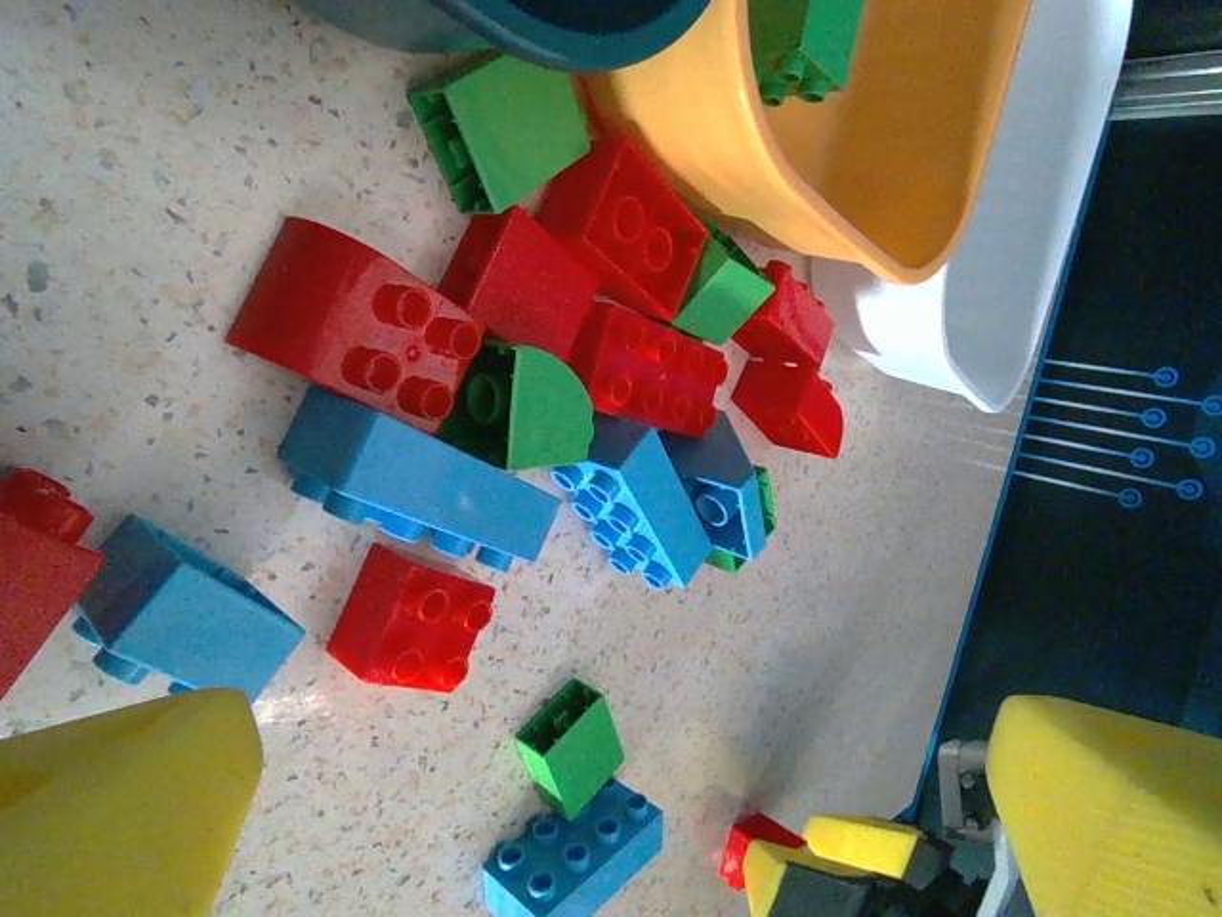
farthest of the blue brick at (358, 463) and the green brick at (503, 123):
green brick
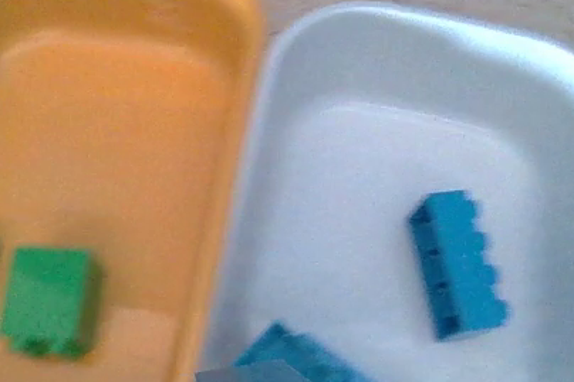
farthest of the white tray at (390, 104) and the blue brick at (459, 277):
white tray
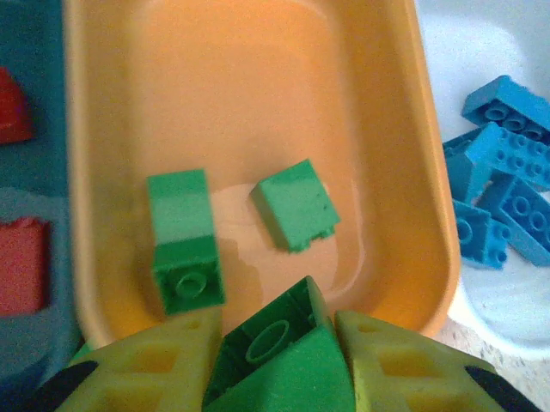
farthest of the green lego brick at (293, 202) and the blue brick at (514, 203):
blue brick
